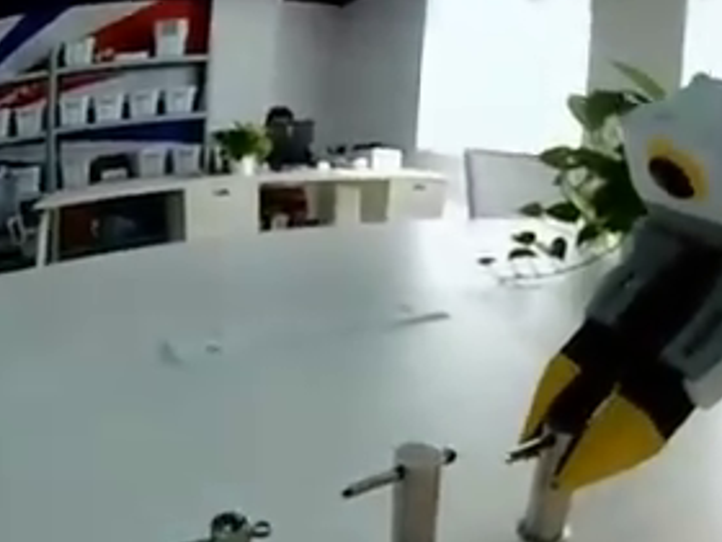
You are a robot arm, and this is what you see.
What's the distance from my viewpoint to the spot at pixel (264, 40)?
approximately 207.2 inches

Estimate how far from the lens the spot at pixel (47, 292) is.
approximately 28.3 inches

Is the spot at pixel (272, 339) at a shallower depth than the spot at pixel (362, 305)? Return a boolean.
true

